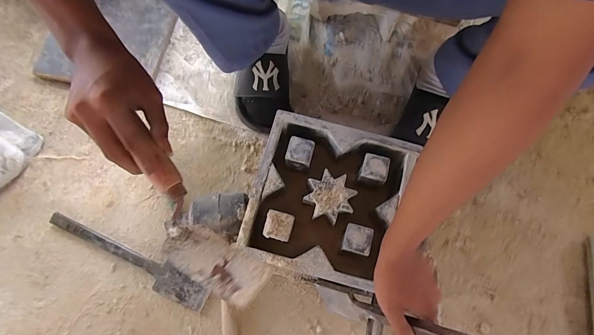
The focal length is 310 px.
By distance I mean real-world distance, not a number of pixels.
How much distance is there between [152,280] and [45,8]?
0.43 meters

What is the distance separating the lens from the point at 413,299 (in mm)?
398

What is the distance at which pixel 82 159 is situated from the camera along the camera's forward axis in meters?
0.61

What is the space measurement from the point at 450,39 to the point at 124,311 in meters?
0.72

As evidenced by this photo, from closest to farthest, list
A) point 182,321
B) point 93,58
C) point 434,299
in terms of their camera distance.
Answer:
point 93,58 < point 434,299 < point 182,321

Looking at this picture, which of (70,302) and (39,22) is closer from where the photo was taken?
(70,302)

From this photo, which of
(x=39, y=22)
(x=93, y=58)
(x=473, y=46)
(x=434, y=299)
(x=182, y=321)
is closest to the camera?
(x=93, y=58)

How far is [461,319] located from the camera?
0.55m

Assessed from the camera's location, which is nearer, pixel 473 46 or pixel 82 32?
pixel 82 32

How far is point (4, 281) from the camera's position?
1.831 ft

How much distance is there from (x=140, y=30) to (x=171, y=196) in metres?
0.52

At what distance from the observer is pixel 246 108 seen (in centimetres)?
62.6

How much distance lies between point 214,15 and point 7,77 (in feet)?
1.75

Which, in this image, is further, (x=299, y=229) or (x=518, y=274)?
(x=518, y=274)

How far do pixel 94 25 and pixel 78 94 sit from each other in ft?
0.27

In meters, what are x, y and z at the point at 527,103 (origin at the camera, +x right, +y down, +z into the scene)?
(0.189, -0.052, 0.258)

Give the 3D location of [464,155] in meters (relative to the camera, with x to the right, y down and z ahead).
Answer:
(0.157, -0.011, 0.295)

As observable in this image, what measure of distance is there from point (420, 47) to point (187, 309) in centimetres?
69.7

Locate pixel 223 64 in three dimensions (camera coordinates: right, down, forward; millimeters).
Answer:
(-125, -175, 537)

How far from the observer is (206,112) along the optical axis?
64.2 centimetres

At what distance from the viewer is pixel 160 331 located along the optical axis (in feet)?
1.78

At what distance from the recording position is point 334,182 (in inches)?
18.68

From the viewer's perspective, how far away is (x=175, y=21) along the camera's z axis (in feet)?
2.26
